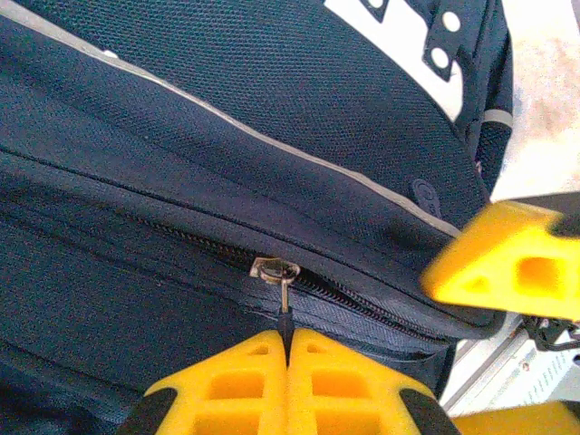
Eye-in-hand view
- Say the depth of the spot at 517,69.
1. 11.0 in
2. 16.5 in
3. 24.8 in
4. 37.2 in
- 2
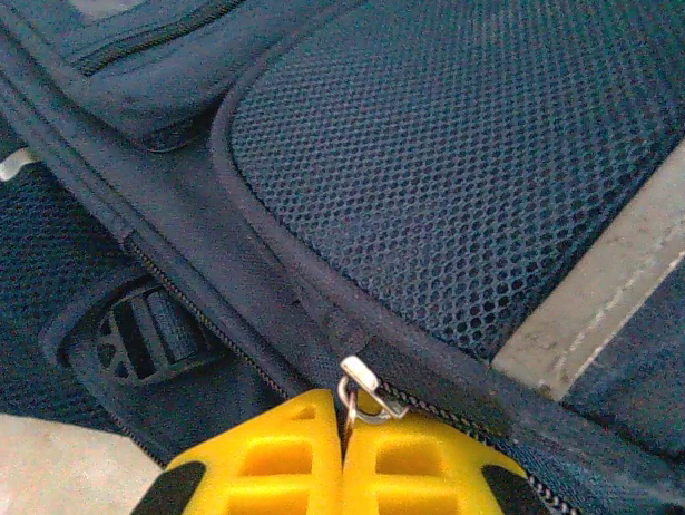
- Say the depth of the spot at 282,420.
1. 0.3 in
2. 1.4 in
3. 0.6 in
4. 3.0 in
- 4
